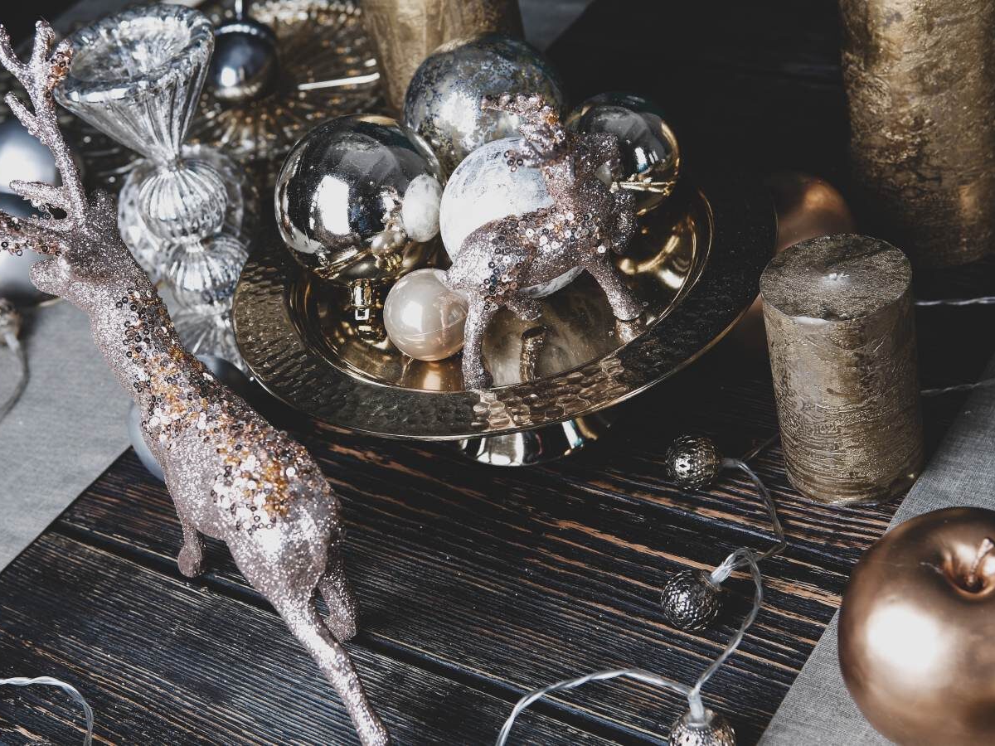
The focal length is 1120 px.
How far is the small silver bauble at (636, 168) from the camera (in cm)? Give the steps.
Opposite edges: (596, 95), (670, 195)
Real span ≈ 8.1 cm
Span in the image = √((670 − 596)² + (195 − 95)²) = 124 px
Distance from the camera = focal length × real span ÷ span in the image = 1120 × 8.1 ÷ 124 = 73.2 cm
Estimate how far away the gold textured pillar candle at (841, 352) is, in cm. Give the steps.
Opposite edges: (832, 235), (851, 505)
Real span ≈ 14.8 cm
Span in the image = √((851 − 832)² + (505 − 235)²) = 271 px
Distance from the camera = focal length × real span ÷ span in the image = 1120 × 14.8 ÷ 271 = 61.2 cm
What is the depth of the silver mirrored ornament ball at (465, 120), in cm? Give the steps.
Opposite edges: (412, 129), (541, 53)
Real span ≈ 10.2 cm
Span in the image = √((541 − 412)² + (129 − 53)²) = 150 px
Distance from the camera = focal length × real span ÷ span in the image = 1120 × 10.2 ÷ 150 = 76.2 cm
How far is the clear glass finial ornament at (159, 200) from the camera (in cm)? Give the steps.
Opposite edges: (122, 10), (197, 353)
Real span ≈ 27.8 cm
Span in the image = √((197 − 122)² + (353 − 10)²) = 351 px
Distance from the camera = focal length × real span ÷ span in the image = 1120 × 27.8 ÷ 351 = 88.7 cm
